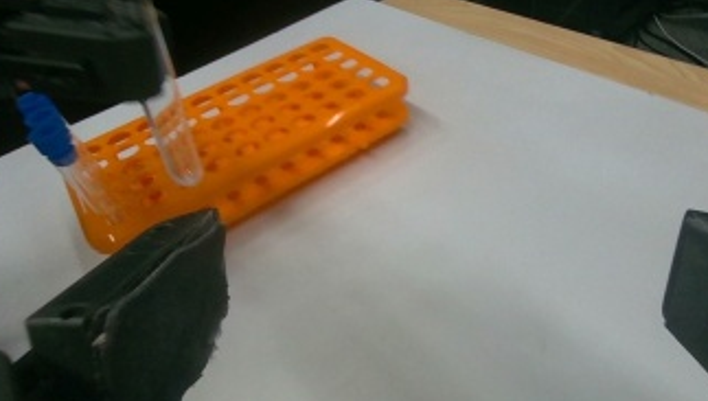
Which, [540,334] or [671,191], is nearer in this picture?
[540,334]

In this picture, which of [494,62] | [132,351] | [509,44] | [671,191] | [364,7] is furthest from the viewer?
[364,7]

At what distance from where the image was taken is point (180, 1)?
3.462 ft

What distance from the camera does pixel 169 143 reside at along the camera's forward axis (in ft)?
0.602

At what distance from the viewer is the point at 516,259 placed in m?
0.281

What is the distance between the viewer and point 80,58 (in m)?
0.154

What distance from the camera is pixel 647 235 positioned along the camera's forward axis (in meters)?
0.274

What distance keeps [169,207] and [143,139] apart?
0.088m

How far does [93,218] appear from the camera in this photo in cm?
30.5

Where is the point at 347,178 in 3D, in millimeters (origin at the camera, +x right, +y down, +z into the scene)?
(-4, -17, 366)

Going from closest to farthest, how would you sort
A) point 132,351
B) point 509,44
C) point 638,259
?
point 132,351
point 638,259
point 509,44

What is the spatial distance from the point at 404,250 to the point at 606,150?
16.9cm

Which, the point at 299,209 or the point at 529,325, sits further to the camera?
the point at 299,209

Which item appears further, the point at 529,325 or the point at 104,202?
the point at 104,202

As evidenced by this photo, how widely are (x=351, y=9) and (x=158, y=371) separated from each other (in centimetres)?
59.2

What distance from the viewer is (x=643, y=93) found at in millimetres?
373

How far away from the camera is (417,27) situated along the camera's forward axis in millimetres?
531

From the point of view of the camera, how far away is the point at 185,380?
0.076 meters

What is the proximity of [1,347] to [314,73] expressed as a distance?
0.282m

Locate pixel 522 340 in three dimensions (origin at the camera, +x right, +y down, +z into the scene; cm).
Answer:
(8.9, 7.4, 24.4)

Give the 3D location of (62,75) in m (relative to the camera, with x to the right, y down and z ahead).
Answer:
(-0.091, -0.039, 0.157)

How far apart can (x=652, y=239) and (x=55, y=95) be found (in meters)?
0.301

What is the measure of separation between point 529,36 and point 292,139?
0.329 m
